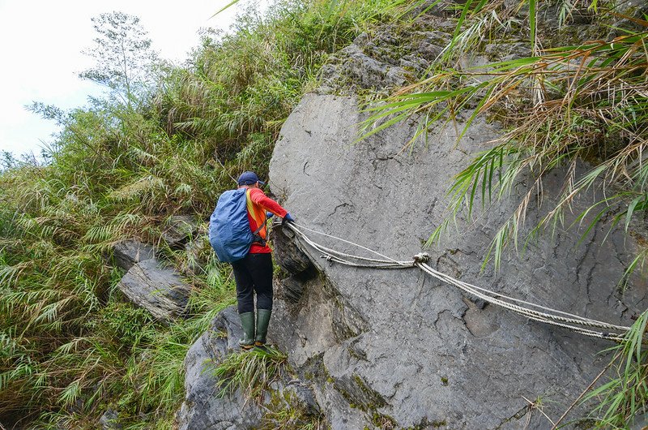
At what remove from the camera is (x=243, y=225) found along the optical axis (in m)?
3.69

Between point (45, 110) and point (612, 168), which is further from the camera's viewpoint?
point (45, 110)

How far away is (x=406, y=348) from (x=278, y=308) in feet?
4.84

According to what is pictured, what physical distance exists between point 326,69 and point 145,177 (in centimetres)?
322

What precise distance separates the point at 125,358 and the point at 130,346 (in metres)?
0.14

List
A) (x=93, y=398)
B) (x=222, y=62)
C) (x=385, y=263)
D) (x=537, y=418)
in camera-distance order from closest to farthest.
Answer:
(x=537, y=418), (x=385, y=263), (x=93, y=398), (x=222, y=62)

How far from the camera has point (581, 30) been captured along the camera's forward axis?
3.02 meters

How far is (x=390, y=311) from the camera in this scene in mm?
2980

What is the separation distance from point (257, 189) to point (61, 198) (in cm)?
430

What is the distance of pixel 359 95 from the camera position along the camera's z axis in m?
3.83

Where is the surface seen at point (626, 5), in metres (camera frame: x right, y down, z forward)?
(1.83, -1.27, 2.67)

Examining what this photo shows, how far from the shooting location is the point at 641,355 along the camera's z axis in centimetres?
202

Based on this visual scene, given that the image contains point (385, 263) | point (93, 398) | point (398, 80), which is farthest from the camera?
point (93, 398)

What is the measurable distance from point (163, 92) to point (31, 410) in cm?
479

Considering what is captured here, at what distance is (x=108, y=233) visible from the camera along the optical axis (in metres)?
5.82

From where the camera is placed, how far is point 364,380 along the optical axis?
289 cm

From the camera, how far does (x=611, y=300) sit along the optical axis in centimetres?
231

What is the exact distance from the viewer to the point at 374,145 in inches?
140

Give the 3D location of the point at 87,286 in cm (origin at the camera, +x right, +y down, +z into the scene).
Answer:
(-298, 90, 555)

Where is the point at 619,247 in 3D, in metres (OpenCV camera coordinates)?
(1.59, 0.17, 2.38)

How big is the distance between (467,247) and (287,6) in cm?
540

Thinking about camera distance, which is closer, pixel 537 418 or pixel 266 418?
pixel 537 418
